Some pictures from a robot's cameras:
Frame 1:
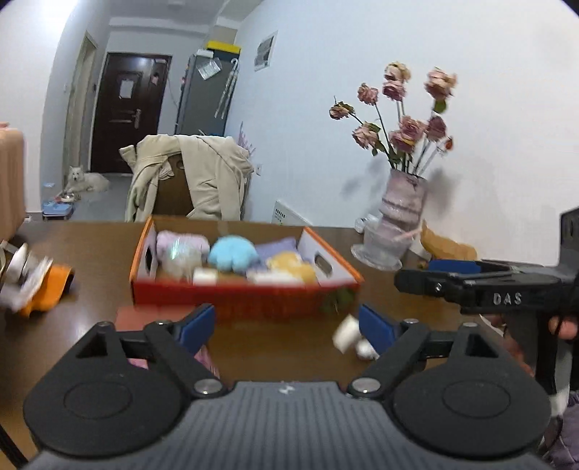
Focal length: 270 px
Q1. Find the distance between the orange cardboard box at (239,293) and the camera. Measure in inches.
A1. 12.8 inches.

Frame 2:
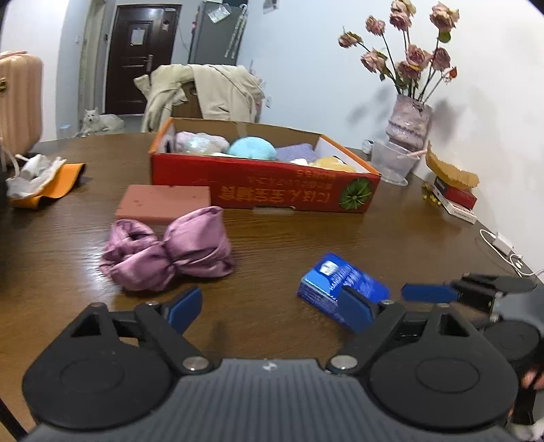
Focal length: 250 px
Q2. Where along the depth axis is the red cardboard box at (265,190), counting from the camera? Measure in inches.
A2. 12.7 inches.

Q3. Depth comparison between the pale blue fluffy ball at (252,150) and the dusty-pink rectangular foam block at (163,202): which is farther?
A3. The pale blue fluffy ball.

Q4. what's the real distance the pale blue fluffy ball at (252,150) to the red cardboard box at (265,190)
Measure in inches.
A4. 6.0 inches.

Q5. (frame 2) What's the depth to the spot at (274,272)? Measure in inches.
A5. 9.7 inches.

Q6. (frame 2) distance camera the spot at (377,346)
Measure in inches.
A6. 2.6 inches.

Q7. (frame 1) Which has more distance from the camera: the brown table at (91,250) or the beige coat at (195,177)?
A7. The beige coat.

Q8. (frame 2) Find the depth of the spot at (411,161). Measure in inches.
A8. 22.2 inches.

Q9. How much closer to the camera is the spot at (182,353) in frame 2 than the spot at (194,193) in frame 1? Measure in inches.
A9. 40.4 inches.

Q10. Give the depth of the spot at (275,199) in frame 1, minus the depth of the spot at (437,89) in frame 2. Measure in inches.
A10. 43.9 inches.

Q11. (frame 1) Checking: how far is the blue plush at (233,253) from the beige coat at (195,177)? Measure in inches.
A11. 29.0 inches.

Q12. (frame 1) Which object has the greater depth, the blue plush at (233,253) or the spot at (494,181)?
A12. The spot at (494,181).

